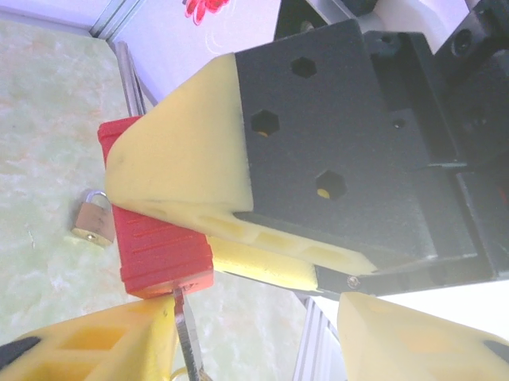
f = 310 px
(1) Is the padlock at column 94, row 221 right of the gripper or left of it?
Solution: Left, I think.
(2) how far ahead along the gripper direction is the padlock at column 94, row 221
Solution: It's 22.7 centimetres.
